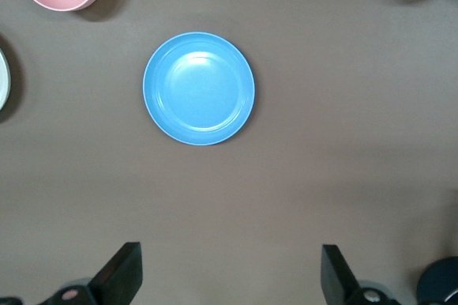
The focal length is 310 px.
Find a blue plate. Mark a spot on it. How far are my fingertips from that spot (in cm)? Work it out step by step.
Where the fingertips would meet: at (234, 251), depth ≈ 16.4 cm
Blue plate: at (198, 87), depth ≈ 55.6 cm
Ahead = object depth - fingertip depth = 55.6 - 16.4 = 39.2 cm
Right of the fingertips ≈ -9.1 cm
Down from the fingertips ≈ -15.6 cm
Straight-line distance = √(ahead² + right² + down²) = √(39.2² + (-9.1)² + (-15.6)²) = 43.2 cm
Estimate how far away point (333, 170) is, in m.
0.59
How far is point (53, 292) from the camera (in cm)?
66.5
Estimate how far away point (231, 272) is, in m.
0.64
